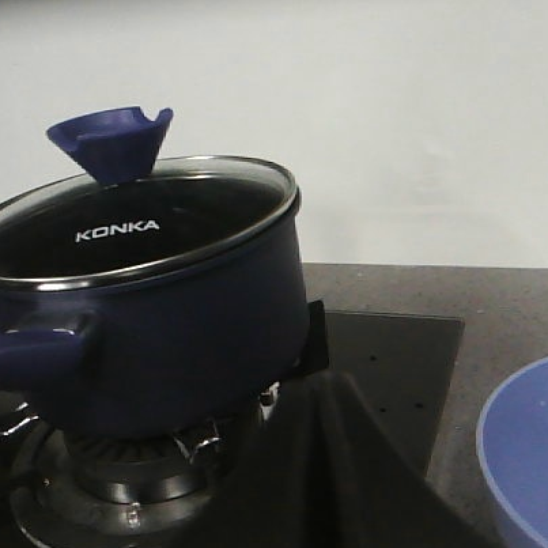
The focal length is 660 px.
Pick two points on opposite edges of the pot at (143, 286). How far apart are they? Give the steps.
Actual size ~ 15.6 cm
Edge pixels: (79, 117), (96, 435)
Size in pixels = sqrt((96 - 79)**2 + (435 - 117)**2) = 318 px
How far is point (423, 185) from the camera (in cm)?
57.9
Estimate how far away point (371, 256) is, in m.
0.618
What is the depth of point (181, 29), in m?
0.577
